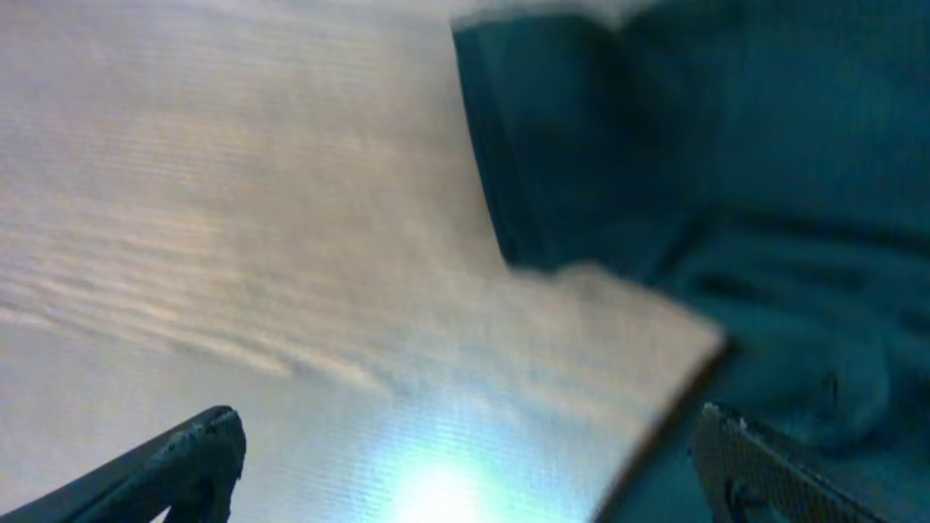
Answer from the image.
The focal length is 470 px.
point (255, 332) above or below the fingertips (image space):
Above.
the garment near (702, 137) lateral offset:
5.1 inches right.
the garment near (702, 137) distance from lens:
10.1 inches.
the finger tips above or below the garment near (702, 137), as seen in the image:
Below.
